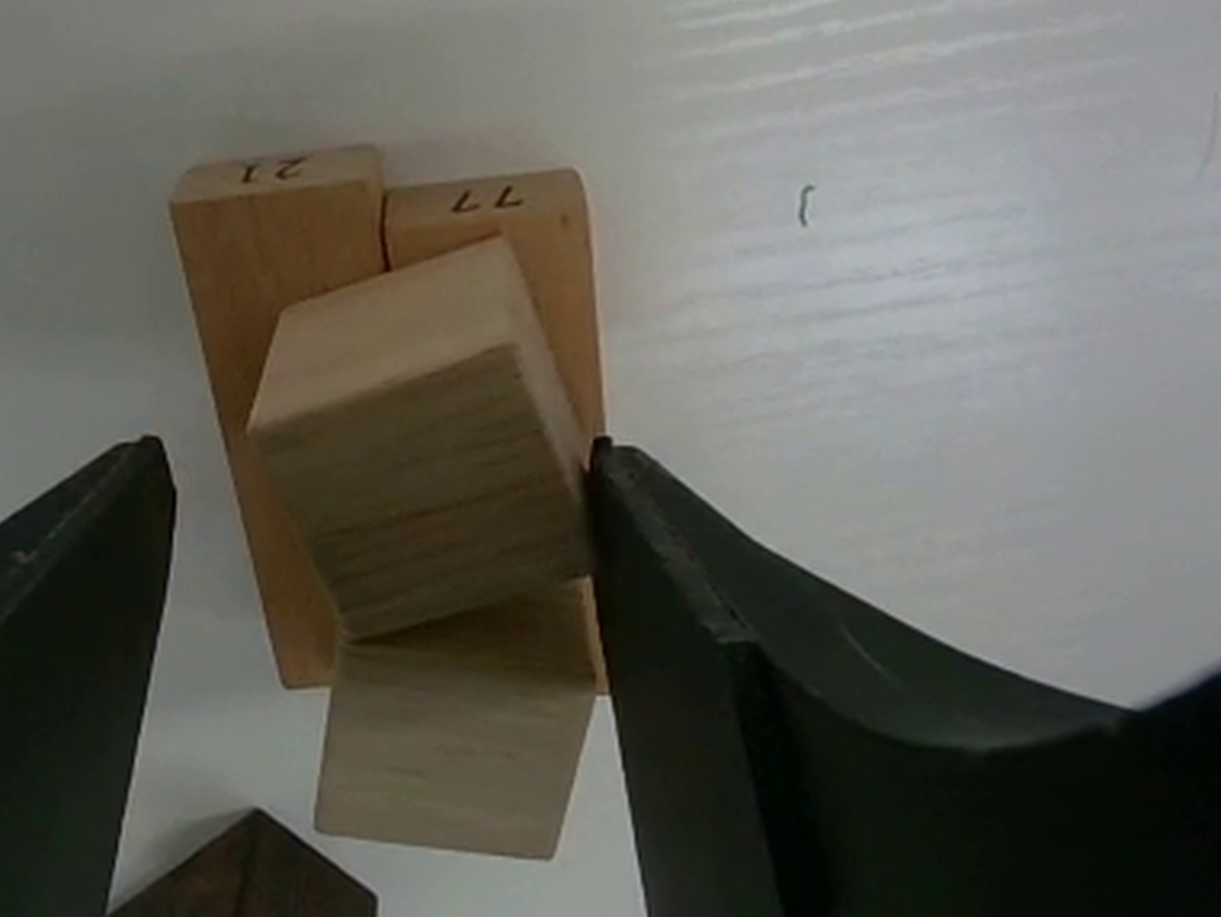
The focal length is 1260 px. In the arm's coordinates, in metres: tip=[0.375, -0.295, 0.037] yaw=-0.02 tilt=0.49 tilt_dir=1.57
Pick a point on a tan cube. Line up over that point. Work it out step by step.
Tan cube: pixel (411, 431)
Going straight down, the gripper lands at: (371, 469)
Error right in the picture ≈ 0.005 m
Error up in the picture ≈ 0.014 m
Picture right, in the arm's axes = (cos(yaw), sin(yaw)) = (cos(-0.02), sin(-0.02)) = (1.000, -0.020)
Picture up, in the arm's axes = (-sin(yaw), cos(yaw)) = (0.020, 1.000)
Move = error right × picture right + error up × picture up = 0.005 × (1.000, -0.020) + 0.014 × (0.020, 1.000) = (0.005, 0.014) m
Goal = tip + move = (0.375, -0.295) + (0.005, 0.014) = (0.380, -0.281) m
Distance to move = √(0.005² + 0.014²) = 0.015 m
Lined up already (within 0.02 m)? 0.015 < 0.02, so yes
